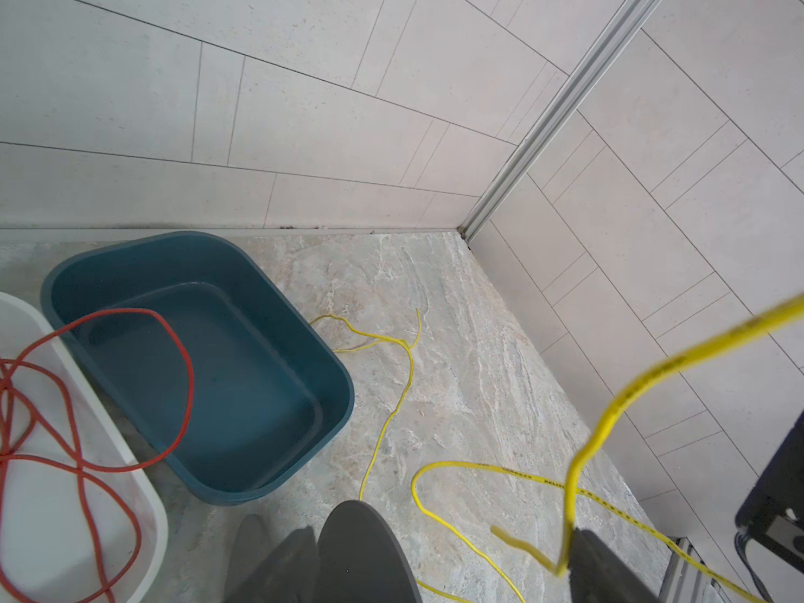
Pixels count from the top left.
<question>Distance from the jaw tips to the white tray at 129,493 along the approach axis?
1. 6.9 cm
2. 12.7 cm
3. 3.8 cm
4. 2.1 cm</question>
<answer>2</answer>
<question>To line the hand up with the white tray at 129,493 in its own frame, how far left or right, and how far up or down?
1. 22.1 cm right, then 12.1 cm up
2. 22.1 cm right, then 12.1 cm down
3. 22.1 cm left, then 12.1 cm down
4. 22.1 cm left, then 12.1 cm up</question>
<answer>3</answer>
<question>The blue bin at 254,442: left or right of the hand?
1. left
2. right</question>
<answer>1</answer>
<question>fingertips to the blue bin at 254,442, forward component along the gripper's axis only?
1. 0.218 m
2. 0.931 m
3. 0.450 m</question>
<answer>1</answer>
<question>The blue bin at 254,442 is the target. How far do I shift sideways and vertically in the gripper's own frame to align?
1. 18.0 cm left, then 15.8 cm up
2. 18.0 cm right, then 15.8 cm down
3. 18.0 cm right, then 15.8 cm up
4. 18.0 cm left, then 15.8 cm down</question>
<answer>4</answer>
